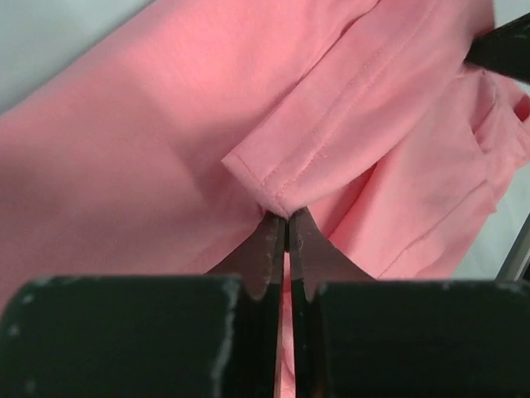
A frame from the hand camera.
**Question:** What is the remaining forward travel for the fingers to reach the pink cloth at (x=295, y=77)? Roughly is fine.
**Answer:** Around 0.05 m

